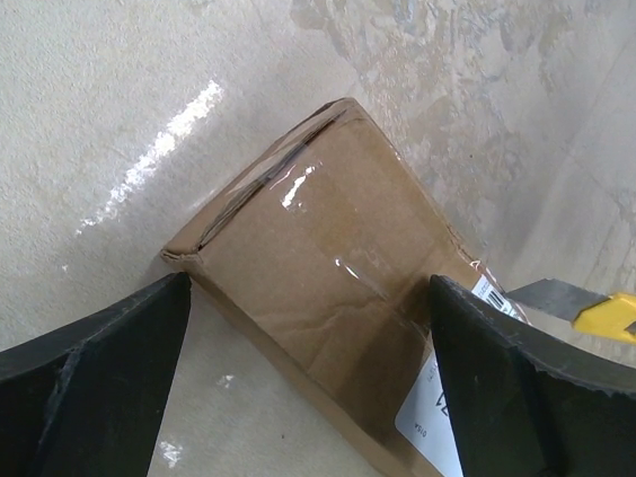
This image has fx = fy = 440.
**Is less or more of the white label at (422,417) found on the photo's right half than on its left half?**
more

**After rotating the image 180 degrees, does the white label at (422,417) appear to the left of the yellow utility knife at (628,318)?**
no

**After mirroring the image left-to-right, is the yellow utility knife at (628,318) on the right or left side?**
left

